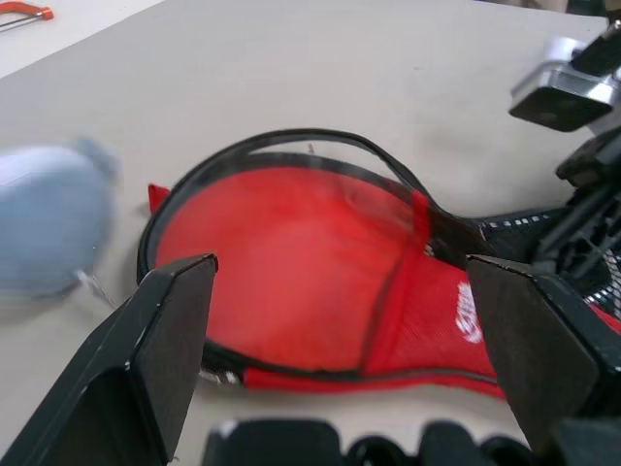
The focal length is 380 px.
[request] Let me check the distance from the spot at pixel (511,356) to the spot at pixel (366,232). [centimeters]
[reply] Around 14.5 centimeters, point to point.
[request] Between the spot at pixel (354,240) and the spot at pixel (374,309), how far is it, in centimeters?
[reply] It comes to 4.7 centimeters.
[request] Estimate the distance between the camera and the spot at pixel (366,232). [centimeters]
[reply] 22.3 centimeters or so.
